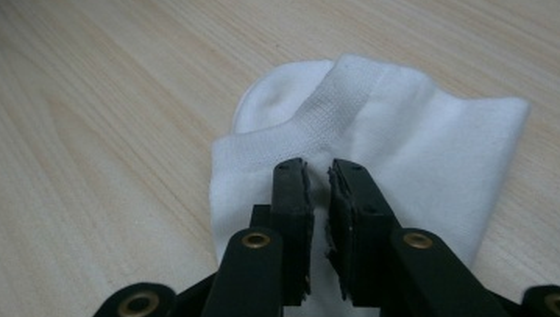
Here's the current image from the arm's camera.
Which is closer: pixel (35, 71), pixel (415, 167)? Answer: pixel (415, 167)
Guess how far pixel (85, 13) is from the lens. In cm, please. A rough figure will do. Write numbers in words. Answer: seventeen centimetres
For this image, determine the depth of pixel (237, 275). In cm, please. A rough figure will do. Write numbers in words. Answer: six centimetres
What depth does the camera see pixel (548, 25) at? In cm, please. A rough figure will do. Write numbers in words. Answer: fourteen centimetres
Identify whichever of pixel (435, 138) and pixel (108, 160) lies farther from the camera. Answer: pixel (108, 160)
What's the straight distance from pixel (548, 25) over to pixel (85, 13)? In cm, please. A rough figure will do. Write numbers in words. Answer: twenty-one centimetres
